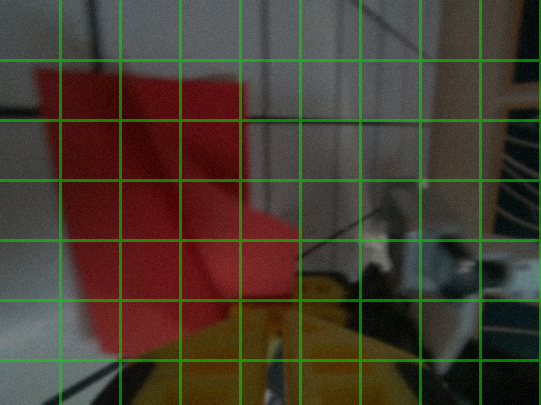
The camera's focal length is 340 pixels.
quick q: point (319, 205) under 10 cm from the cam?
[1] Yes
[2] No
[2] No
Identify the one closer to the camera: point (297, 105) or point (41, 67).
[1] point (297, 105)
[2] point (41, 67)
[2] point (41, 67)
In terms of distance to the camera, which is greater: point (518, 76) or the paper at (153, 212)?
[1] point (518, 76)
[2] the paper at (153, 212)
[1] point (518, 76)
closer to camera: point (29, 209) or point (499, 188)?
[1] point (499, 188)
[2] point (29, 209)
[2] point (29, 209)
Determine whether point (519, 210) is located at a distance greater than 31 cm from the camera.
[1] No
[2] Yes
[2] Yes
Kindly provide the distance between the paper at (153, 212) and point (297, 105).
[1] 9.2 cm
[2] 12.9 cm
[2] 12.9 cm
